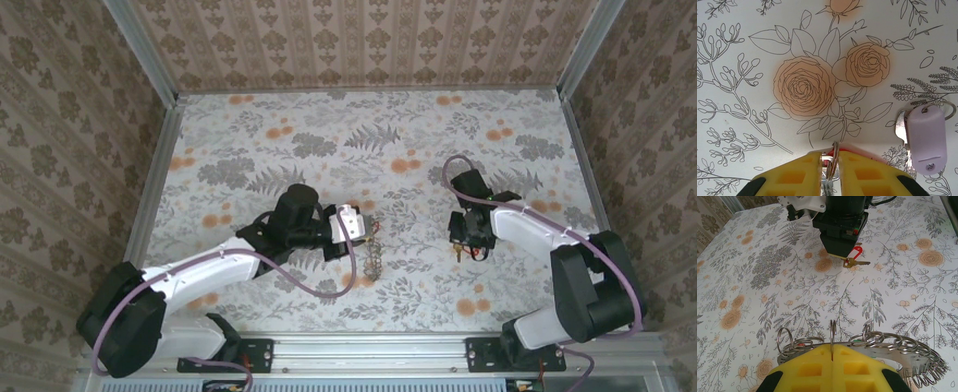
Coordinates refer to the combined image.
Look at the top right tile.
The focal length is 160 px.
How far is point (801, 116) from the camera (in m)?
0.104
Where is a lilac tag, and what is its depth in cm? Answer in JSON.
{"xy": [925, 136], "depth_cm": 9.7}
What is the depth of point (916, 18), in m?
0.088
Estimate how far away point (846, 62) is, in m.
0.095
